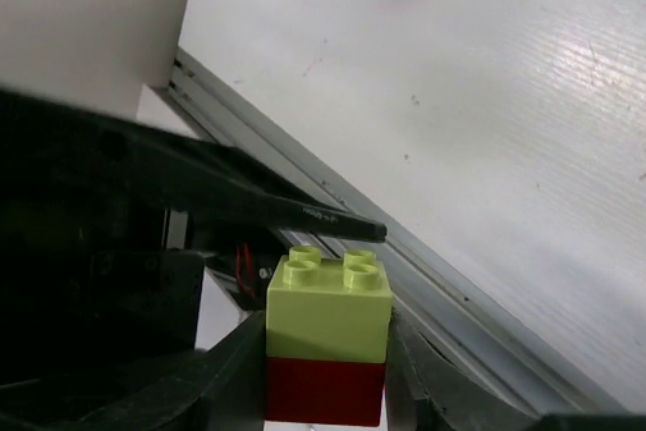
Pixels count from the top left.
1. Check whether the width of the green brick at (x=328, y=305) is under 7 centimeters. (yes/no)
yes
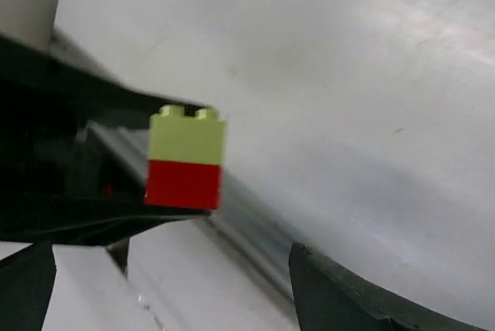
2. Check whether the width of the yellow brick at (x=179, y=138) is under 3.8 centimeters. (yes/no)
yes
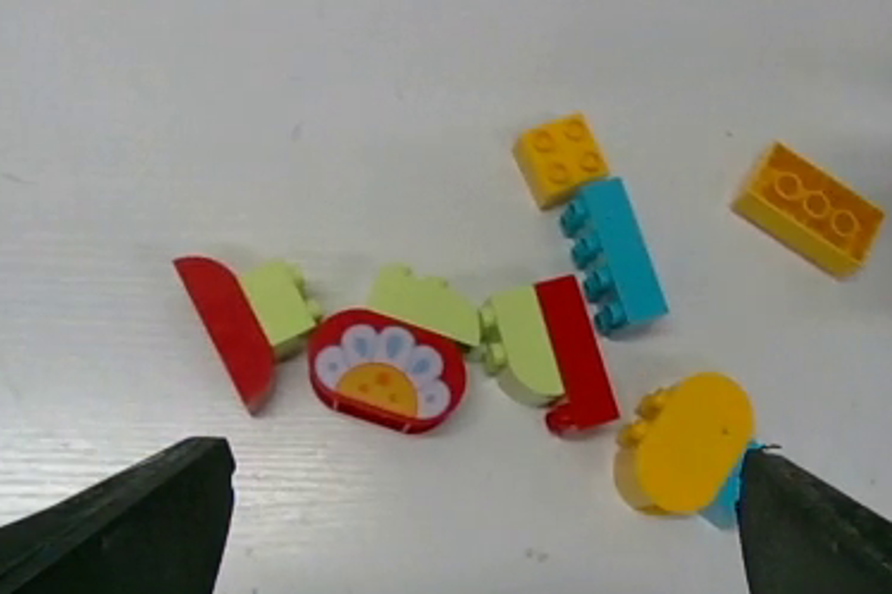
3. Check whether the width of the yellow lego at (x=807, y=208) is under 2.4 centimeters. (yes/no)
no
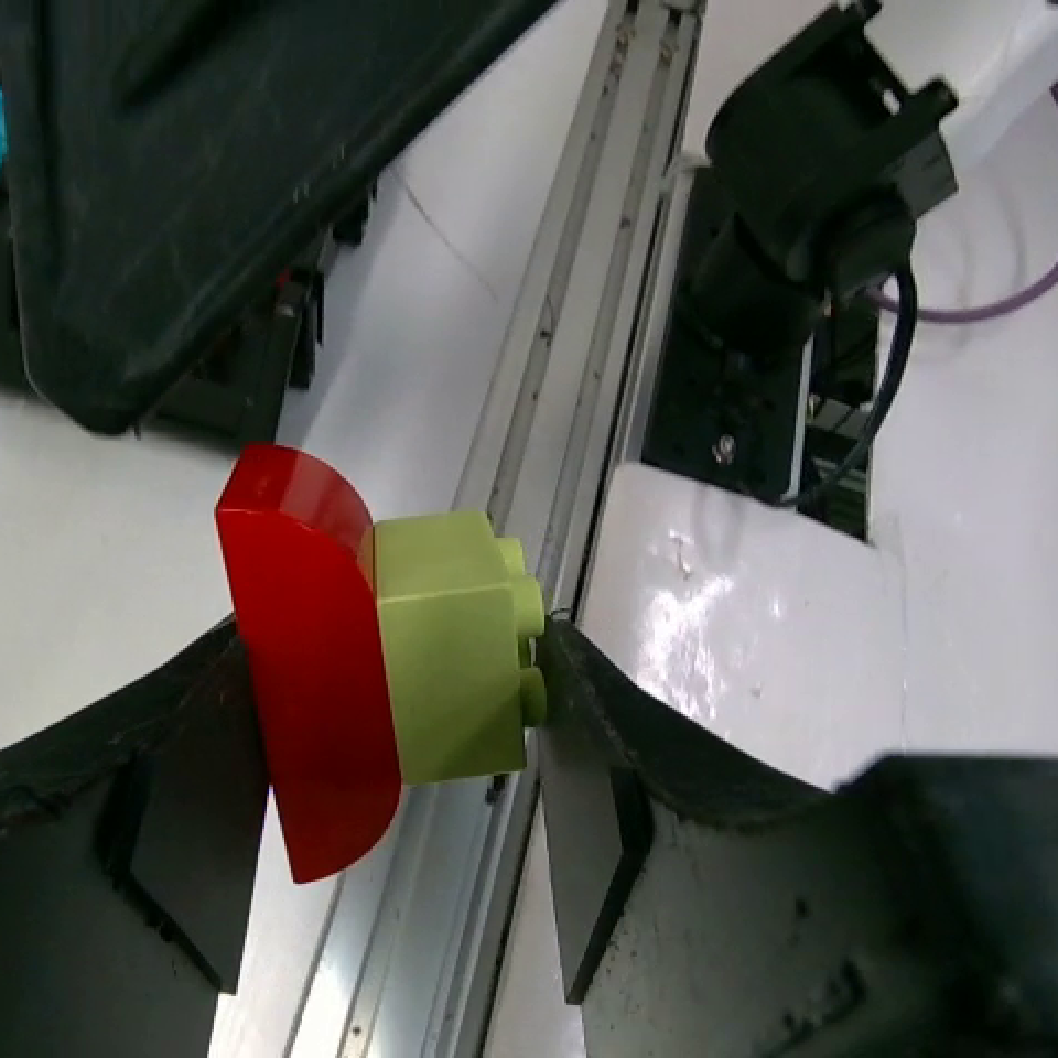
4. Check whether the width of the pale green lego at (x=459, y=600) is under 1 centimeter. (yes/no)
no
